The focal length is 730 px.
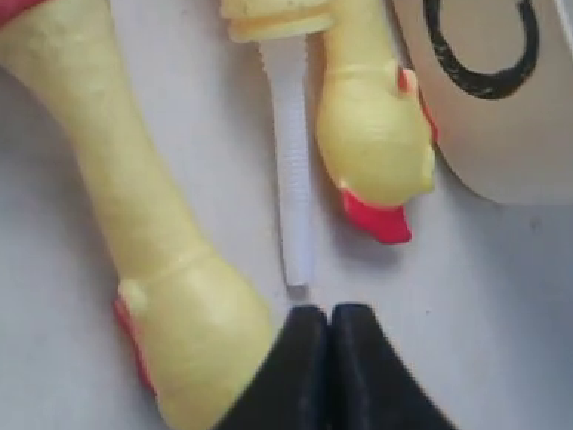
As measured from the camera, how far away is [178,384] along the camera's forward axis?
0.718 ft

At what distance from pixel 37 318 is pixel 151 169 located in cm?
6.3

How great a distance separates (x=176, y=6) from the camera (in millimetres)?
278

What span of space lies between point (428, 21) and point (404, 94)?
4.3 cm

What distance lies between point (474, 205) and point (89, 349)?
0.628ft

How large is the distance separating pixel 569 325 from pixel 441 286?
0.09m

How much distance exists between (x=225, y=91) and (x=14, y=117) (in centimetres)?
7.8

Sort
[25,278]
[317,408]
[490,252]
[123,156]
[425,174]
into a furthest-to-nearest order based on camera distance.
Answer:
1. [490,252]
2. [425,174]
3. [25,278]
4. [123,156]
5. [317,408]

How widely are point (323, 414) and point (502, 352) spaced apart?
0.27 m

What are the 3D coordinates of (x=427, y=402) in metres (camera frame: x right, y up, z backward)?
(0.017, -0.022, -0.088)

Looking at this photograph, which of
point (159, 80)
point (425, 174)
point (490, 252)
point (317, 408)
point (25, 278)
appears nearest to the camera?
point (317, 408)

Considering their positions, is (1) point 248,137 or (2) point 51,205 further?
(1) point 248,137

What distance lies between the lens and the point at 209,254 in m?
0.22

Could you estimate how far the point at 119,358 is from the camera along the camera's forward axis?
0.25m

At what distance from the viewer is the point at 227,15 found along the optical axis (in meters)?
0.26

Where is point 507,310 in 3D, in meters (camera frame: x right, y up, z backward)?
(0.106, -0.046, -0.351)

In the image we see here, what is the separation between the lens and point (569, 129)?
0.27 m

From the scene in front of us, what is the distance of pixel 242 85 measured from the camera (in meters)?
0.29

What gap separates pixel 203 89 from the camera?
0.917ft

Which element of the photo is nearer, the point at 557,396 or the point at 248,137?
the point at 248,137

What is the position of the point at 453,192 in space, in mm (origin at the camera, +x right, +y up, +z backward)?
(80, 11, -343)

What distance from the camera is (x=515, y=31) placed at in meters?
0.27

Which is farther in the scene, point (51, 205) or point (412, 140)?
point (412, 140)
